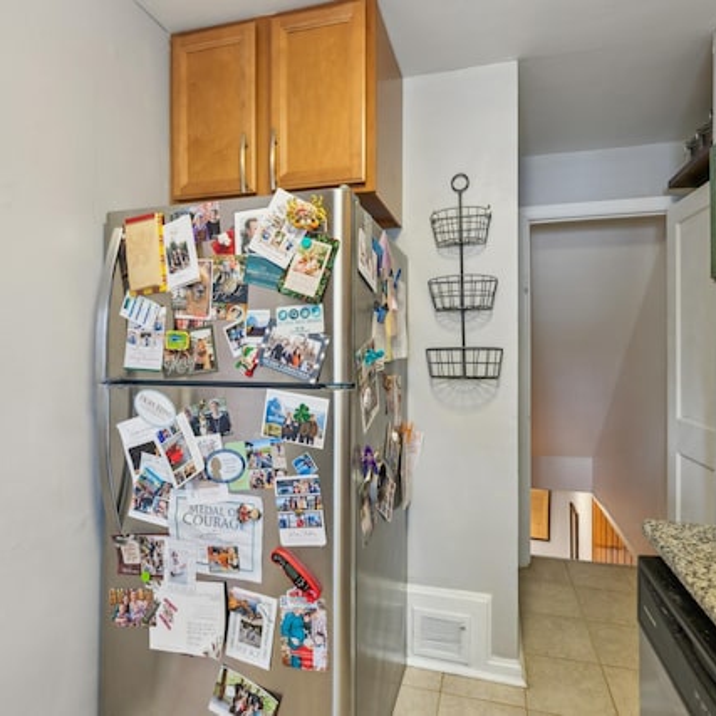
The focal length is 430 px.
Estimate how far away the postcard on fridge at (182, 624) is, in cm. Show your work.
Endpoints: (198, 580), (198, 656)
Real size ≈ 20.6 cm
Apparent size = 656 − 580 = 76 px
Distance from the camera = focal length × real size / apparent size = 430 × 20.6 / 76 = 116.6 cm
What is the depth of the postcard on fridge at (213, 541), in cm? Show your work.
Endpoints: (169, 535), (263, 535)
Real size ≈ 24.6 cm
Apparent size = 263 − 169 = 94 px
Distance from the camera = focal length × real size / apparent size = 430 × 24.6 / 94 = 112.5 cm
